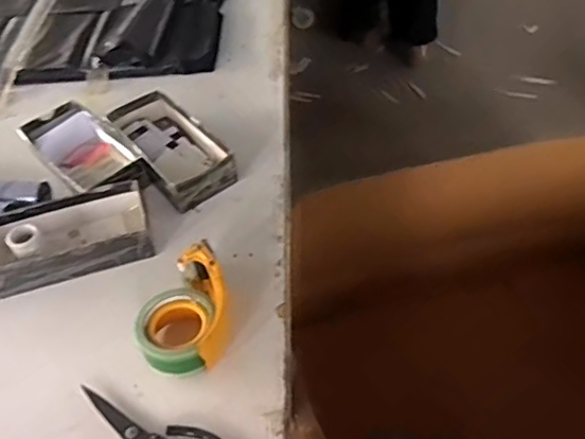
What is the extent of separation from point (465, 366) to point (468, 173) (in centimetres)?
52.7

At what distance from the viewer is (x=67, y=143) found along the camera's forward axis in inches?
37.68

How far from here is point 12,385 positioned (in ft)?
2.344

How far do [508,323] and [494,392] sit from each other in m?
0.188

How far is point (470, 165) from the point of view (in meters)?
1.480

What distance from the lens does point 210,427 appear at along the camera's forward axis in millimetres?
654

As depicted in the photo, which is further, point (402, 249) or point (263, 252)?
point (402, 249)

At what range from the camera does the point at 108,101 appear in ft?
3.630

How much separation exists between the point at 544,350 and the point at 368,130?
137.0 centimetres

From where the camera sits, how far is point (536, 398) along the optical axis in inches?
61.59

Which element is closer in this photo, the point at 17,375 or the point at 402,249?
the point at 17,375

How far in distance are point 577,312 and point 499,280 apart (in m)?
0.199

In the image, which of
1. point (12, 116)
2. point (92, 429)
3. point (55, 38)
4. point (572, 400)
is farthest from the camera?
point (572, 400)

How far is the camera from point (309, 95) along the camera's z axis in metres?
2.650

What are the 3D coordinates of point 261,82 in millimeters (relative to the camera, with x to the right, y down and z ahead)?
(-57, -251, 1099)

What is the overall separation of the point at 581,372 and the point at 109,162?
1265 mm

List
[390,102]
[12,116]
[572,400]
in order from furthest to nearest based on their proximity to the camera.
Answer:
[390,102], [572,400], [12,116]

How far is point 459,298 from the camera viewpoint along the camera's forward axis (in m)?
1.615

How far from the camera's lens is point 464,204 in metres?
1.523

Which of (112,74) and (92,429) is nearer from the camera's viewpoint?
(92,429)

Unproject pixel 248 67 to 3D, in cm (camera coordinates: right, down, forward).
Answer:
(-8.4, -28.9, 114.2)

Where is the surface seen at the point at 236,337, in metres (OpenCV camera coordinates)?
(-0.068, 0.144, 0.733)

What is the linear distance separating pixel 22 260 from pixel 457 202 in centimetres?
108.8
